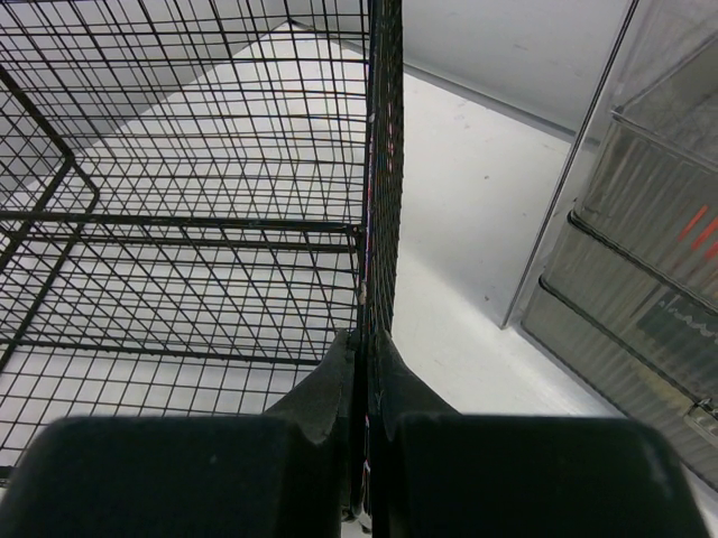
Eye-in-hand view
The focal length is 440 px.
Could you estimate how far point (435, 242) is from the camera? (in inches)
Point (435, 242) sits 12.5 inches from the camera.
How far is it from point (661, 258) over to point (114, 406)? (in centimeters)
Between point (661, 258) and point (114, 406), the distance is 29.4 centimeters.
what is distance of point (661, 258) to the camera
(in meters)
The camera is separated from point (661, 258) by 0.159 meters.
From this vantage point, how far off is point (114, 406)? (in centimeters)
The range from the camera to point (114, 406) is 26.6 centimeters.
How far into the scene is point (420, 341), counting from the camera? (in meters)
Seen from the camera, point (420, 341) lies at a depth of 0.276 meters.
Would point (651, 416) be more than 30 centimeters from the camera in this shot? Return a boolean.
False
